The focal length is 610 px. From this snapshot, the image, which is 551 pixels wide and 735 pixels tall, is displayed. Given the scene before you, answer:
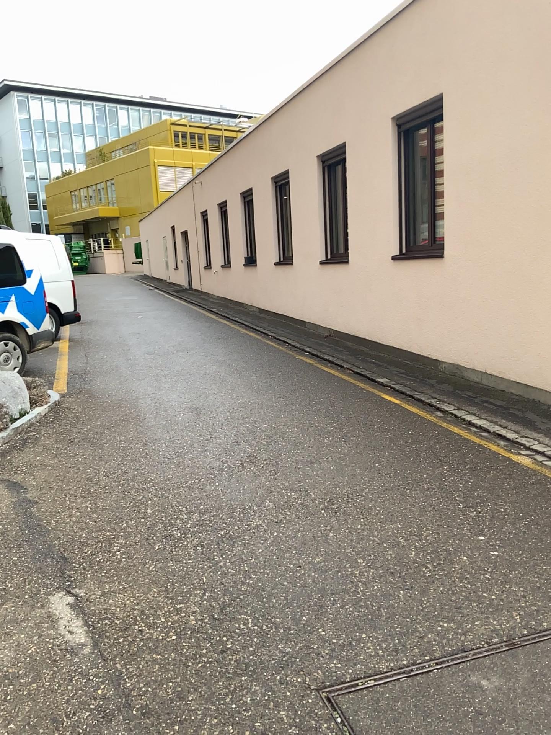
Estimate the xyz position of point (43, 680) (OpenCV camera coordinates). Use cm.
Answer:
(-85, 118, 224)

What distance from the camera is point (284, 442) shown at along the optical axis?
4.81m

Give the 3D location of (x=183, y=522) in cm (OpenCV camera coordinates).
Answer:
(-52, 93, 348)

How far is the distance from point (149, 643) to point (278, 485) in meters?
1.68

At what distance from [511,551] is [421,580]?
58 cm

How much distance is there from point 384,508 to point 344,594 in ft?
3.16

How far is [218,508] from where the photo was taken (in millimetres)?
3668

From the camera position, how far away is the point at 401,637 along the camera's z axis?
244cm

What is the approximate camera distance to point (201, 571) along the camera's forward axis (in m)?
2.96

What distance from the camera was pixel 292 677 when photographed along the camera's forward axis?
88.0 inches

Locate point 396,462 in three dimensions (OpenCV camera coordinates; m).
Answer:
(0.87, 0.74, 4.38)

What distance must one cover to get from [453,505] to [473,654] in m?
1.38

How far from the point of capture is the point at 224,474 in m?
4.21

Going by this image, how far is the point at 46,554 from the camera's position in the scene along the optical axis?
315 cm

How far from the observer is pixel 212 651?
2375 mm

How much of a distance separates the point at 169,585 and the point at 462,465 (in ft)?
7.83

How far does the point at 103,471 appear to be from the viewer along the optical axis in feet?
14.1
